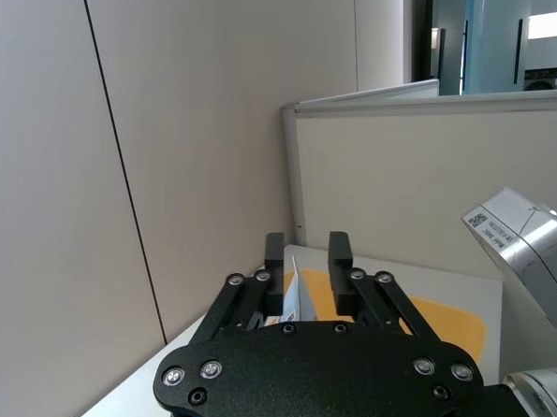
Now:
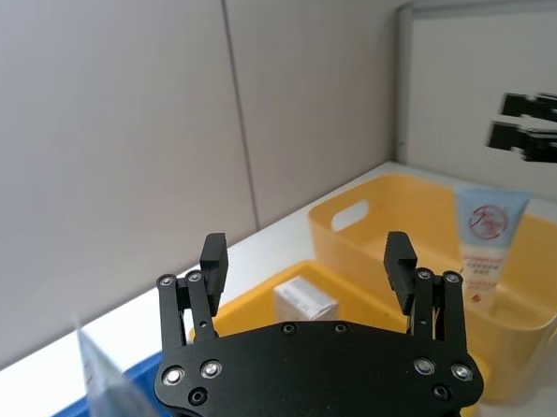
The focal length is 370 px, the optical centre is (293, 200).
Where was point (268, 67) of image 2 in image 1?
[164, 177]
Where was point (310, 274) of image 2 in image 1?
hidden
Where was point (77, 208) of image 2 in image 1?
out of view
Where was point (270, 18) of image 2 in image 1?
[162, 131]
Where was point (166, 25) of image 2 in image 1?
[49, 151]
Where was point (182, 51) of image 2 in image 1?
[68, 175]
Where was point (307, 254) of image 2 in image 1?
hidden
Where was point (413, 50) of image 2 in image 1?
[299, 143]
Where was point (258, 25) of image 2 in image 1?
[151, 139]
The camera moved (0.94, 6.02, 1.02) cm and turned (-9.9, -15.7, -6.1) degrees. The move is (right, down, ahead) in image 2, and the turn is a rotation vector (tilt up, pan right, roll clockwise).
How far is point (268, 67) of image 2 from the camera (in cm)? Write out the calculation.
Same point in image 1: (164, 177)
Lens distortion: small
With the camera's turn undone = (164, 177) rotated by (9.9, 15.7, 6.1) degrees = (275, 106)
Parallax in y = 106 - 67 = 39 px
Pixels from centre = 106 - 200 = -94 px
Depth = (focal length × move down - pixels from centre × move ahead) / parallax = (370 × 6.02 - (-94) × 1.02) / 39 = (2227.4 - (-95.88)) / 39 = 2323.28 / 39 = 59.6 cm
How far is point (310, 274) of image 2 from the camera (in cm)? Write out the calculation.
Same point in image 1: hidden, so can't triangulate
Depth by eye ≈ 46.0 cm
